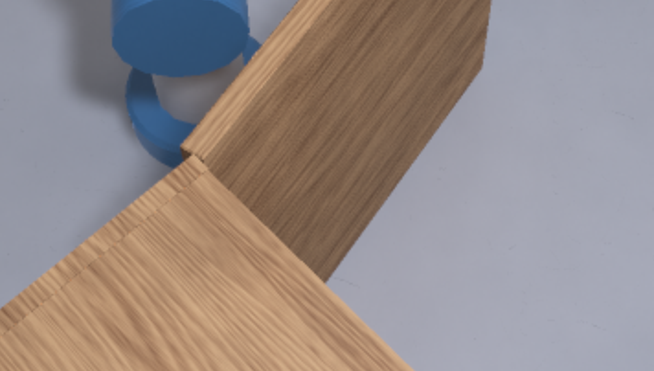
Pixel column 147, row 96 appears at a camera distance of 92.4 centimetres.
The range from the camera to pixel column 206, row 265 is 55.8 centimetres.
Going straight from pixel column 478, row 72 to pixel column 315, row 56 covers 33.9 centimetres.
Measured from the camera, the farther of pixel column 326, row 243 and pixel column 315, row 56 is pixel column 326, row 243.
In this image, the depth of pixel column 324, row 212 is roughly 79.4 centimetres.
